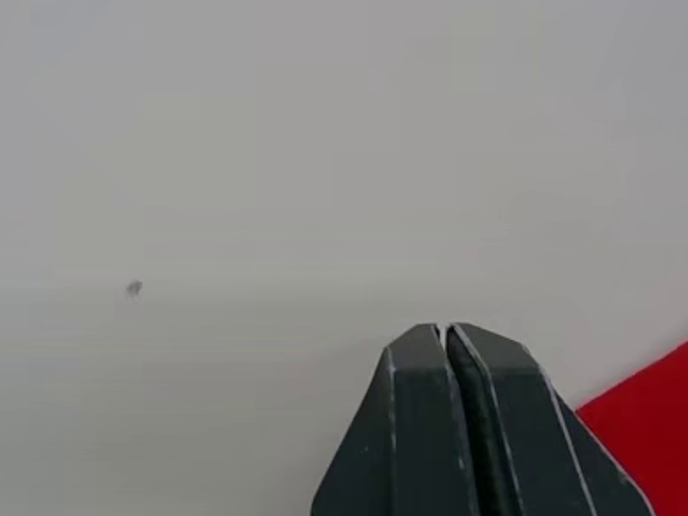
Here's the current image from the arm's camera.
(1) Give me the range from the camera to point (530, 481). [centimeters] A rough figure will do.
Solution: ~6 cm
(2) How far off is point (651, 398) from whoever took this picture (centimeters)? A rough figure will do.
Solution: ~10 cm
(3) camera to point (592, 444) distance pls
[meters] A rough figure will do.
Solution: ~0.07 m
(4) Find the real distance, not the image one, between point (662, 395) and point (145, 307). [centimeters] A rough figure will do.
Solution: ~9 cm
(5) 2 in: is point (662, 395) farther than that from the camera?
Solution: yes
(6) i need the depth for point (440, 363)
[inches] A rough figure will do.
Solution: ~3 in
